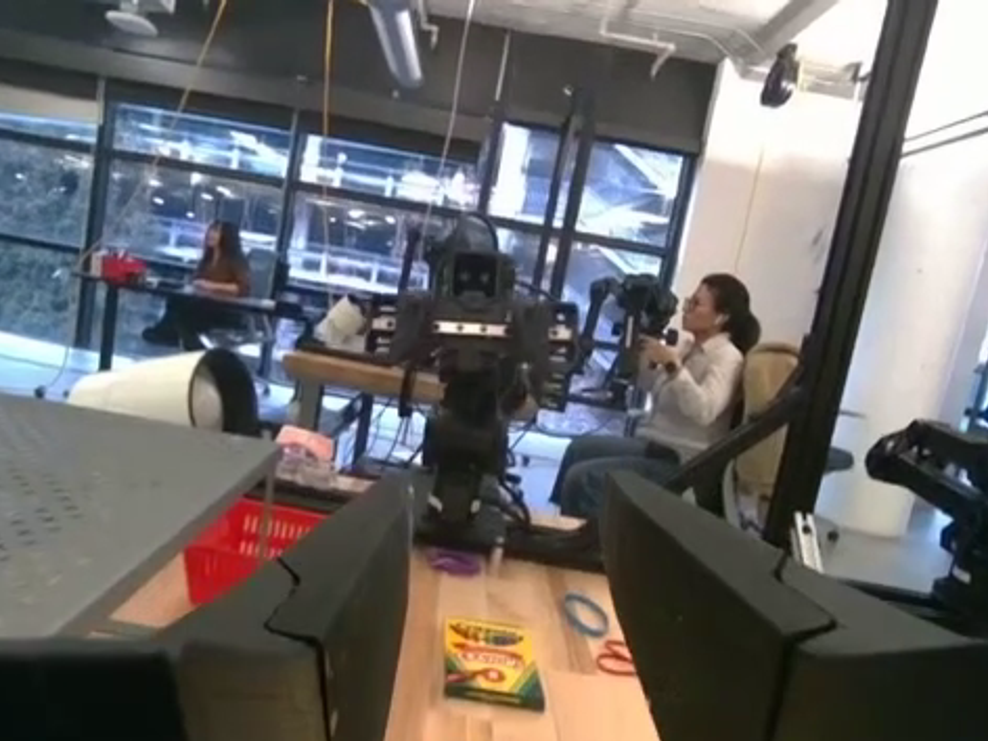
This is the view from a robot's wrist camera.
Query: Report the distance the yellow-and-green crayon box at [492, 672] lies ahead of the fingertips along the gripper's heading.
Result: about 29.3 cm
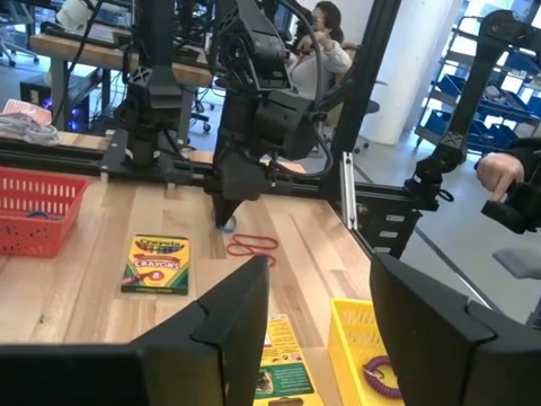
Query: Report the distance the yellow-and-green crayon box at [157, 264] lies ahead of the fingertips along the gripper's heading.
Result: about 28.8 cm
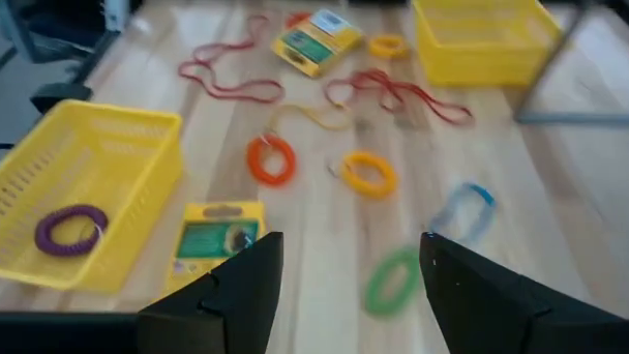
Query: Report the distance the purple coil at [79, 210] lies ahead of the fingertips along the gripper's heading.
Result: about 16.0 cm
